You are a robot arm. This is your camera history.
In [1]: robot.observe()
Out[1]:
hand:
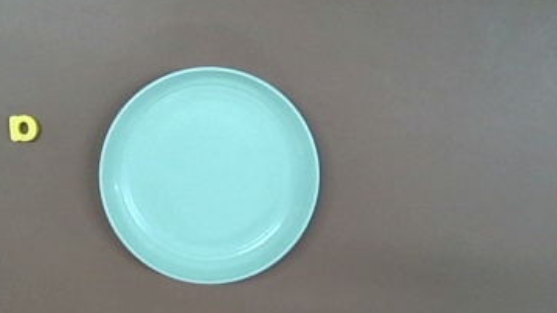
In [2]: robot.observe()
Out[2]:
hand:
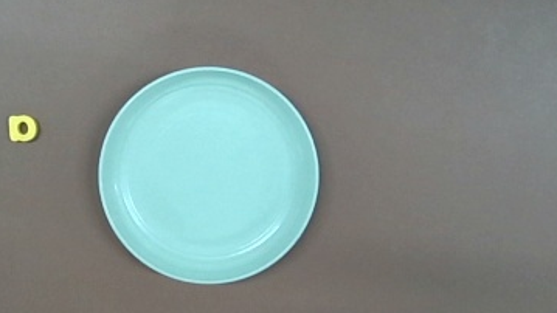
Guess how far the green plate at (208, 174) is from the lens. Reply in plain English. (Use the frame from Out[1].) It's 561 mm away.
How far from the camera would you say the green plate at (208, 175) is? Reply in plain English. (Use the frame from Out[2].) It's about 561 mm away.
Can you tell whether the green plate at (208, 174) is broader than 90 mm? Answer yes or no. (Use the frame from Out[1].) Yes.
